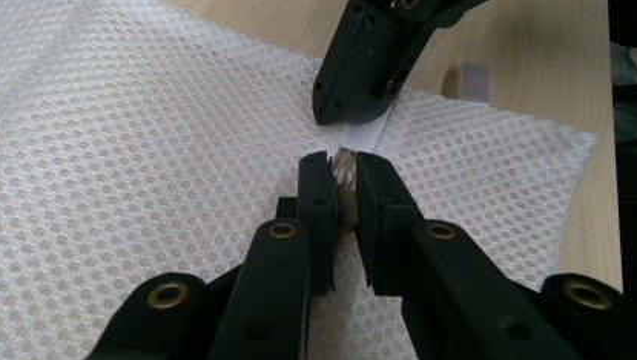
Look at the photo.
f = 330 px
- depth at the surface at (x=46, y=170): 10.6 cm
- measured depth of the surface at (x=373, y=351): 9.7 cm
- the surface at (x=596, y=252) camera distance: 12.3 cm
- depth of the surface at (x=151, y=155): 11.3 cm
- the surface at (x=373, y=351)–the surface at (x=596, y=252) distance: 9.4 cm
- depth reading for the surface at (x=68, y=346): 8.8 cm
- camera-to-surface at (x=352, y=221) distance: 9.3 cm
